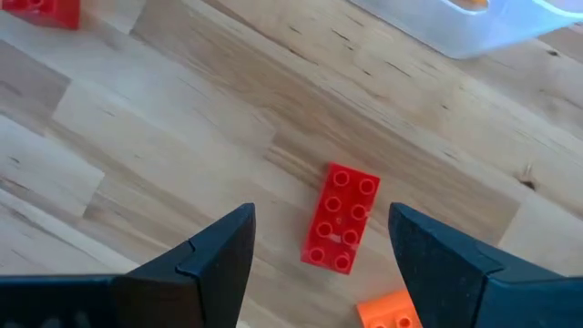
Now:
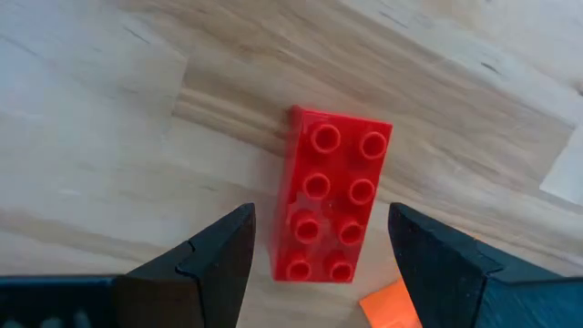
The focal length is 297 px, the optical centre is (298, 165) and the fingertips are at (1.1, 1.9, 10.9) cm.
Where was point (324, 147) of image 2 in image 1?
[339, 182]
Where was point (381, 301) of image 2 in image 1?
[372, 306]
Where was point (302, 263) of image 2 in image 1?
[319, 250]
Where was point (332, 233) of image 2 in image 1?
[339, 235]
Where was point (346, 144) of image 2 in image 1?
[352, 184]
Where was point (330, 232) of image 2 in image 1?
[337, 234]
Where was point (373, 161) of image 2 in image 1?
[367, 196]
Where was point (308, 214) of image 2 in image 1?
[326, 219]
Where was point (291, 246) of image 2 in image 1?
[312, 238]
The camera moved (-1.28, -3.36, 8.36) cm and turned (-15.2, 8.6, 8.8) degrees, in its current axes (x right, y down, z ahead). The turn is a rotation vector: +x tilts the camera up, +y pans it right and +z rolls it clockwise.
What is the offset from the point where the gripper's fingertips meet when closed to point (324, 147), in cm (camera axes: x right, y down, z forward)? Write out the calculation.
Same point in image 1: (339, 182)
Lens distortion: small
With the camera's turn undone = (339, 182) rotated by (15.2, -8.6, -8.8) degrees = (290, 99)
Parallax in y = 99 - 147 = -48 px
Pixels from centre = 99 - 165 = -66 px
Depth = (focal length * move down - pixels from centre * move ahead) / parallax = (297 * (-3.36) - (-66) * 8.36) / (-48) = (-997.92 - (-551.76)) / (-48) = -446.16 / (-48) = 9.3 cm
Right of the camera = (x - centre x) * depth / focal length = (324 - 298) * 9.3 / 297 = 0.8 cm
Down from the camera = (y - centre y) * depth / focal length = (147 - 165) * 9.3 / 297 = -0.6 cm
From the fingertips = (right, down, depth) - fingertips = (0.8, -0.6, 9.3) - (1.1, 1.9, 10.9) = (-0.3, -2.5, -1.6) cm
If I closed now, would that point be between the fingertips? no
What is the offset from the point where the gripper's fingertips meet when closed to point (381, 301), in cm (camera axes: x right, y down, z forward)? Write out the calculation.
Same point in image 1: (372, 306)
Lens distortion: small
With the camera's turn undone = (372, 306) rotated by (15.2, -8.6, -8.8) degrees = (335, 208)
Parallax in y = 208 - 301 = -93 px
Pixels from centre = 208 - 165 = 43 px
Depth = (focal length * move down - pixels from centre * move ahead) / parallax = (297 * (-3.36) - 43 * 8.36) / (-93) = (-997.92 - 359.48) / (-93) = -1357.4 / (-93) = 14.6 cm
Right of the camera = (x - centre x) * depth / focal length = (381 - 298) * 14.6 / 297 = 4.1 cm
Down from the camera = (y - centre y) * depth / focal length = (301 - 165) * 14.6 / 297 = 6.7 cm
From the fingertips = (right, down, depth) - fingertips = (4.1, 6.7, 14.6) - (1.1, 1.9, 10.9) = (3.0, 4.8, 3.7) cm
If I closed now, would that point be between the fingertips? no
